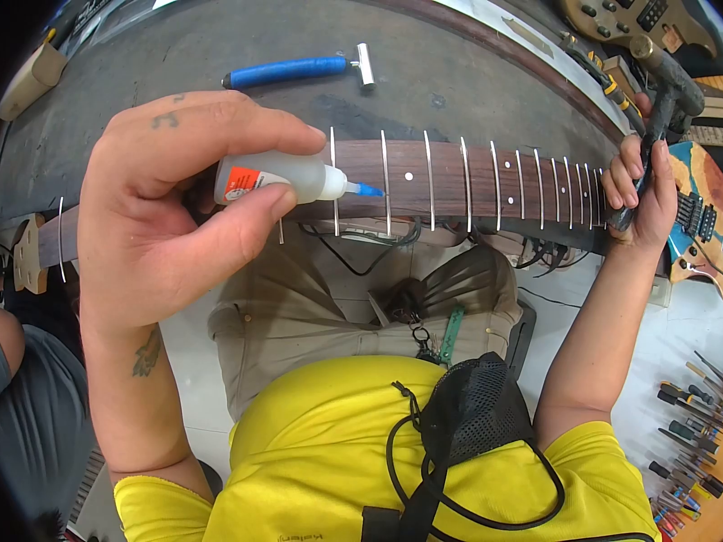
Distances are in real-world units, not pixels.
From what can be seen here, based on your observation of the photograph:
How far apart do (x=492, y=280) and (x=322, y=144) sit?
47.1cm

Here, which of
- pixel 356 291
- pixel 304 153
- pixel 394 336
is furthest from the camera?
pixel 356 291

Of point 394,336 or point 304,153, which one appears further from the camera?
point 394,336

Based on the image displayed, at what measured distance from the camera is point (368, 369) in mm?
315

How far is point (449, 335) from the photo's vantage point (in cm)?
43.6

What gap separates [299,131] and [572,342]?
356 millimetres

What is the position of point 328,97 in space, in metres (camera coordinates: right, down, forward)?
(-0.026, -0.125, 0.171)

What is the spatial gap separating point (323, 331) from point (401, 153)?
0.981ft

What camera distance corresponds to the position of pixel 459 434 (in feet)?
0.59

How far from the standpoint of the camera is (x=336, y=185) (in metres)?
0.13

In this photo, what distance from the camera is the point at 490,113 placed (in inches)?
7.76

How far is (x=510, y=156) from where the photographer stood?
18.3 cm

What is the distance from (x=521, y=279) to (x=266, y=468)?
2.951ft

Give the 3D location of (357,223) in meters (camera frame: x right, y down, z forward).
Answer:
(-0.008, -0.094, 0.546)

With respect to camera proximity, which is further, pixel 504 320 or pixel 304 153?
pixel 504 320

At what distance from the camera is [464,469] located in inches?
6.51

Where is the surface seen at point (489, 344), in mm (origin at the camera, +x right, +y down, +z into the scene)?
(229, 131, 448)

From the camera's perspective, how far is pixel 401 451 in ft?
0.68

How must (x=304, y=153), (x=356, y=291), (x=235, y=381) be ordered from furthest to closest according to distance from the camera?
(x=356, y=291)
(x=235, y=381)
(x=304, y=153)

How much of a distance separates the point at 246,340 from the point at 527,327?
0.90 metres

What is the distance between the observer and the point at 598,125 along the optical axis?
0.23 m

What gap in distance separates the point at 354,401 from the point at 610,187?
34.2 centimetres
